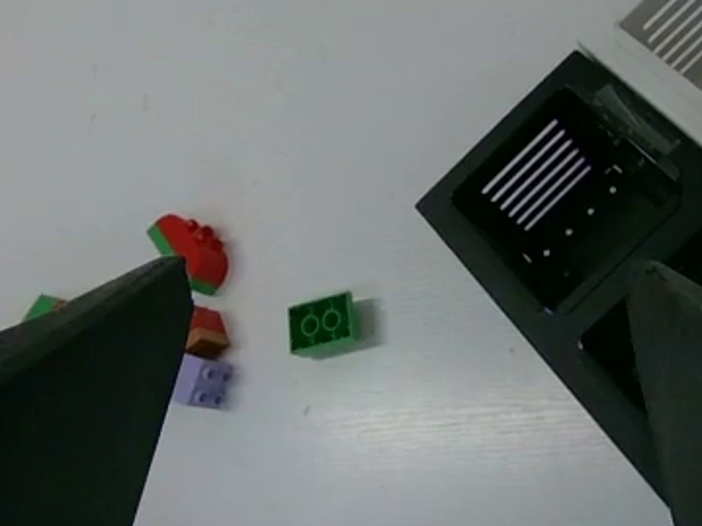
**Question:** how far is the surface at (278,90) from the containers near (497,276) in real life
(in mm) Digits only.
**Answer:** 330

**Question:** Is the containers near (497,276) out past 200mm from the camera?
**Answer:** yes

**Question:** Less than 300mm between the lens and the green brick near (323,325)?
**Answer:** no

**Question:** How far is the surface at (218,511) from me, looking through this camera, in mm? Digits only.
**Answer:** 537

